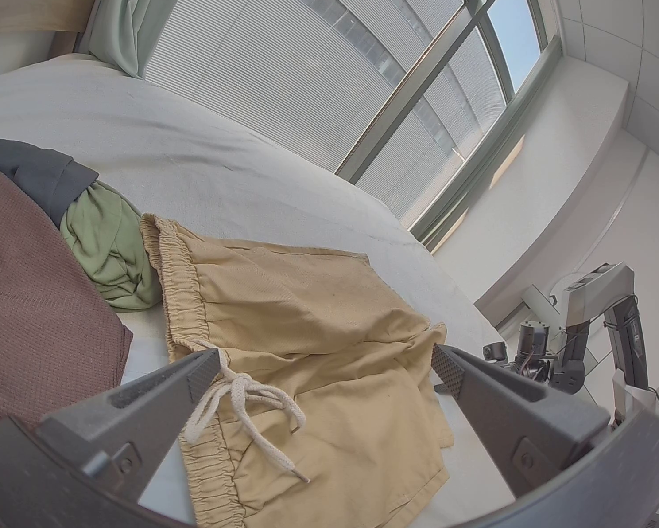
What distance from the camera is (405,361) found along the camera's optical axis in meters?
0.335

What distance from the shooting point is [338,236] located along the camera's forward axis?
0.576 m

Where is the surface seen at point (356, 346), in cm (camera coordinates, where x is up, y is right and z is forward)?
(-10.7, 3.6, 29.3)

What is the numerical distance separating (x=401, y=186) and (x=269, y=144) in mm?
1203

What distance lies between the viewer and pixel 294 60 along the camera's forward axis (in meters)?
0.828

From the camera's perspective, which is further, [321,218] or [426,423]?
[321,218]

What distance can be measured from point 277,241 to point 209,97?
949 mm

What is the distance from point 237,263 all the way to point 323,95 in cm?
122.1

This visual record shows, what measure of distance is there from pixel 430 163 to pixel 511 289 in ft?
5.285

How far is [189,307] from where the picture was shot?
0.159m

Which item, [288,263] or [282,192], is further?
[282,192]

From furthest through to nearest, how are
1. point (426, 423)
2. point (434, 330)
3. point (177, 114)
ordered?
1. point (177, 114)
2. point (434, 330)
3. point (426, 423)

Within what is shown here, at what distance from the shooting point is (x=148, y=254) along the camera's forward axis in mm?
173

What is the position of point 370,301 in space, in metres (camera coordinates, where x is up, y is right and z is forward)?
(-0.067, 0.071, 0.401)

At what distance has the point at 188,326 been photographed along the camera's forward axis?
0.503 feet

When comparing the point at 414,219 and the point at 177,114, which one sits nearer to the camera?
the point at 177,114

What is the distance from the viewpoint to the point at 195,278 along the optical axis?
174mm

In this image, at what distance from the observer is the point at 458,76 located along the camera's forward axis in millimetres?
1141

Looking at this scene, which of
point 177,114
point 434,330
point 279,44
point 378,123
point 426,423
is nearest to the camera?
point 426,423

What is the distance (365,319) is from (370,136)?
1343 millimetres

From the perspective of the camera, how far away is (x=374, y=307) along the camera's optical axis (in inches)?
15.22

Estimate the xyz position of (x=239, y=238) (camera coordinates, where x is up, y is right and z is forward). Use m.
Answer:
(0.036, -0.133, 0.322)

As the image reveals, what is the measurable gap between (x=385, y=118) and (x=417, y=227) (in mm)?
1068
